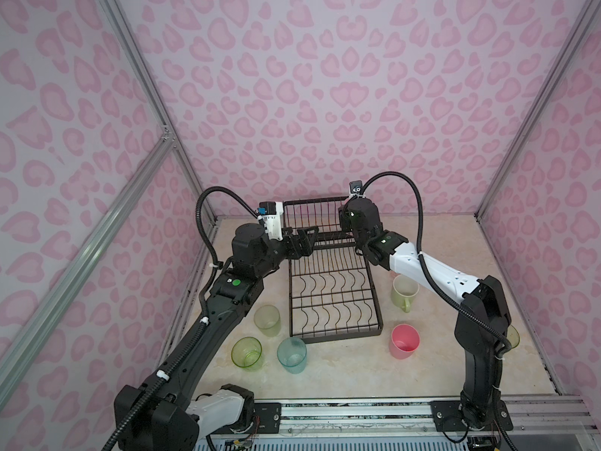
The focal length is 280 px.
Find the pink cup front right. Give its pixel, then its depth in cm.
(405, 339), 85.9 cm
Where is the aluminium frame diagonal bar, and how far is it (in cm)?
(165, 146), 88.6 cm
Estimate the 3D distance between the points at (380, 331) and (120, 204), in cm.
79.7
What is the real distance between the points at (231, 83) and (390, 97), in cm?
49.5
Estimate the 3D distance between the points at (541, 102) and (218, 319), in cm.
108.0
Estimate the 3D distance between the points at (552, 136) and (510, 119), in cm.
13.8
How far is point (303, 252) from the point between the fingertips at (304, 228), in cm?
9.6
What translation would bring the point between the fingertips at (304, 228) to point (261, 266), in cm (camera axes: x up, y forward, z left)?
-8.7, -14.5, 7.8
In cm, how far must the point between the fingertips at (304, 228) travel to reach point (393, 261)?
25.6
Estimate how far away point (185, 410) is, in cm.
42.0
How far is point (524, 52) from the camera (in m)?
0.792
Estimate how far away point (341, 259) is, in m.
1.057
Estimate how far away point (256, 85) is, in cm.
86.1
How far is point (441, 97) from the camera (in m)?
0.891
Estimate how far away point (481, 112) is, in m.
0.925
